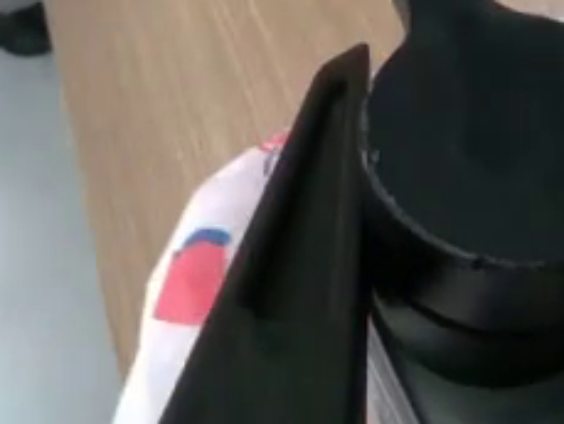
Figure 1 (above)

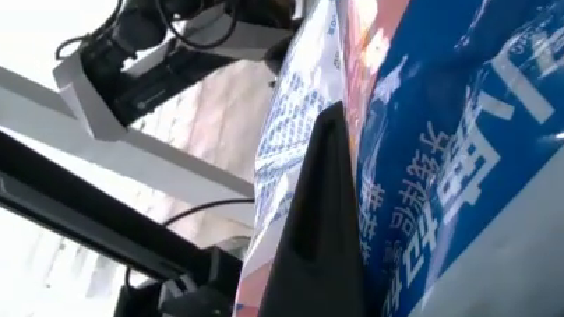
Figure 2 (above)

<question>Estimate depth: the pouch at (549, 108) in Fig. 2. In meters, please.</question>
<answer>0.051 m.</answer>
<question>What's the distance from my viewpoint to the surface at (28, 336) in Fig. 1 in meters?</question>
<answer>1.539 m.</answer>
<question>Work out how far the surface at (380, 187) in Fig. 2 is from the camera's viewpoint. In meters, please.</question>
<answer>0.072 m.</answer>
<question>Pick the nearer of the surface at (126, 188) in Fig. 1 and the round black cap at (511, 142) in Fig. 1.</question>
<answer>The round black cap at (511, 142) in Fig. 1.</answer>
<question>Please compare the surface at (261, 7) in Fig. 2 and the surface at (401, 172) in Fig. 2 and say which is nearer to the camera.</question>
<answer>The surface at (401, 172) in Fig. 2.</answer>
